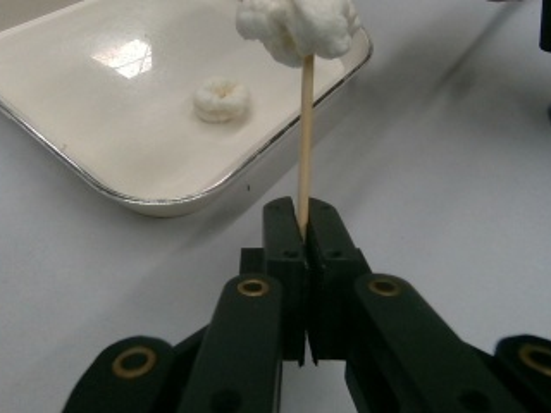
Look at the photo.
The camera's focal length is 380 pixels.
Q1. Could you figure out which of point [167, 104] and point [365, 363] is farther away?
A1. point [167, 104]

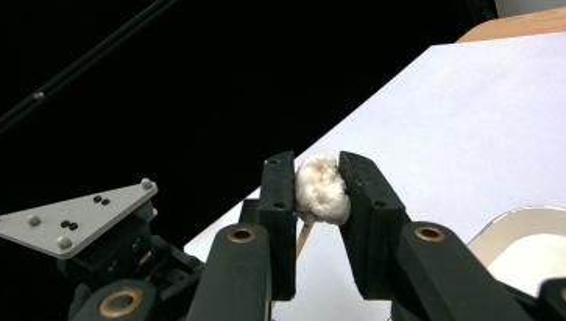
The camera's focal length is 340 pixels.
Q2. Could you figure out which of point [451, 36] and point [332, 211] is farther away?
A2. point [451, 36]

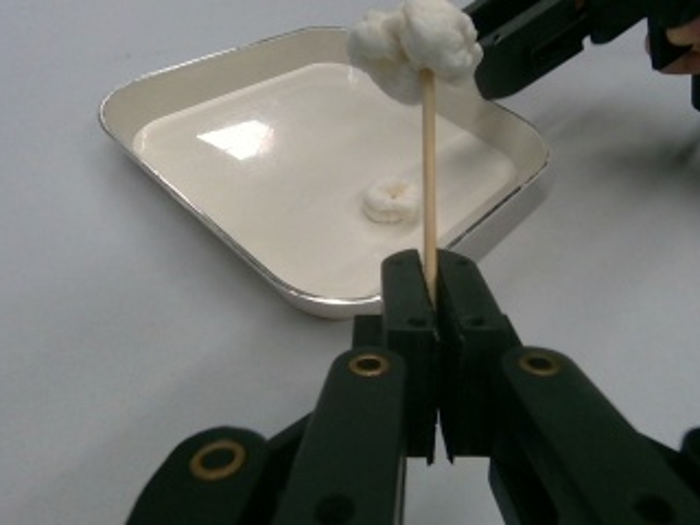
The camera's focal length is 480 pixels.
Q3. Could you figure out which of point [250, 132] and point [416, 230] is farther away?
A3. point [250, 132]

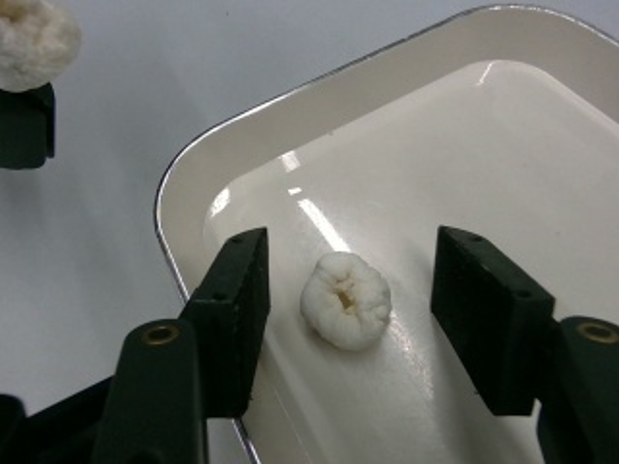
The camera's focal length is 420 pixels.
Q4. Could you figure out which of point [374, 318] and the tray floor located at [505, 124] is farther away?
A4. tray floor located at [505, 124]

